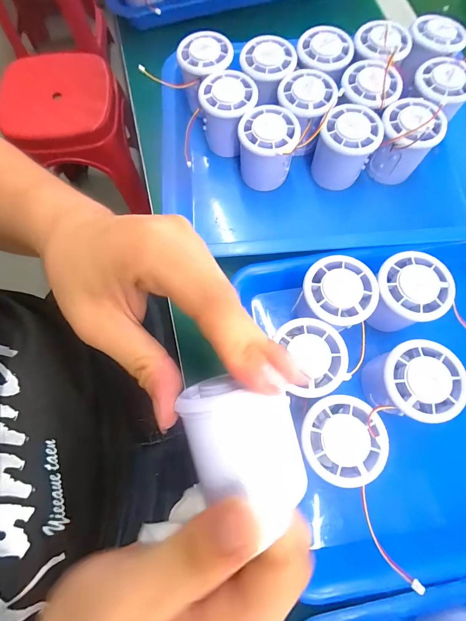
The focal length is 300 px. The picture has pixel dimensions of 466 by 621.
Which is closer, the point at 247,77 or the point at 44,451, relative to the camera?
the point at 44,451

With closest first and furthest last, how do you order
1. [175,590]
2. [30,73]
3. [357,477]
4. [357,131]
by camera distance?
[175,590]
[357,477]
[357,131]
[30,73]

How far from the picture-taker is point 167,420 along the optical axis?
0.143m

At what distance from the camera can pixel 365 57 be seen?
0.292 m

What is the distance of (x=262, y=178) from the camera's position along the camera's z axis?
1.018ft

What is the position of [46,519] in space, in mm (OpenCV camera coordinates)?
(-147, 164, 237)

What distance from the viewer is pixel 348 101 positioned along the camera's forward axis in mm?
279

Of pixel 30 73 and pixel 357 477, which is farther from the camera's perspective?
pixel 30 73

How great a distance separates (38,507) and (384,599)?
258 millimetres

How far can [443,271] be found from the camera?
0.232 m

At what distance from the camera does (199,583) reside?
4.47 inches

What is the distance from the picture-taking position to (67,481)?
25.7 centimetres

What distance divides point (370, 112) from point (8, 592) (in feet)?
1.596

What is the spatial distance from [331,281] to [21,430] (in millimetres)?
276

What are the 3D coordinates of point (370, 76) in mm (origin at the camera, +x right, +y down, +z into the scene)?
(129, -220, 284)

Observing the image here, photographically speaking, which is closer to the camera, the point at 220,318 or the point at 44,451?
the point at 220,318

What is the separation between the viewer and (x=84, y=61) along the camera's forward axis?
77.0 cm

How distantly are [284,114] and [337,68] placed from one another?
0.082m

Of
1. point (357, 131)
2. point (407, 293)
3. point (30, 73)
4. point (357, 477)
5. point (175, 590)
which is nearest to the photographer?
point (175, 590)

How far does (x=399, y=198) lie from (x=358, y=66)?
13.9cm

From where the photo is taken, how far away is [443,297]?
22.9cm

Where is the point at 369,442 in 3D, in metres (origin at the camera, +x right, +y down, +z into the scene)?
(0.091, 0.088, 0.201)

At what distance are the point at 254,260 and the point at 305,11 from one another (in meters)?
0.417
